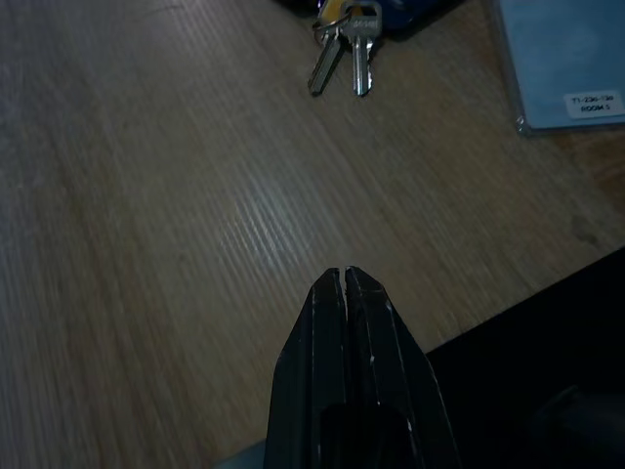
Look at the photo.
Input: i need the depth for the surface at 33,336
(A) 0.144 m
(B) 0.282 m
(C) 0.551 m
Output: A
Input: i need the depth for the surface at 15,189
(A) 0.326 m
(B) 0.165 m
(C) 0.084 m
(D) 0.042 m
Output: B
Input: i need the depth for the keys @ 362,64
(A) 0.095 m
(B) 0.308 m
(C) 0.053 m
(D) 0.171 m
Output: D
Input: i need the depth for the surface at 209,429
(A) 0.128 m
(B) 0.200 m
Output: A
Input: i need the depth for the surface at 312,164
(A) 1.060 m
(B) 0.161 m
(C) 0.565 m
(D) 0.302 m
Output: B
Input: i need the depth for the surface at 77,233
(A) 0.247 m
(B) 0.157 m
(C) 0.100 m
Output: B
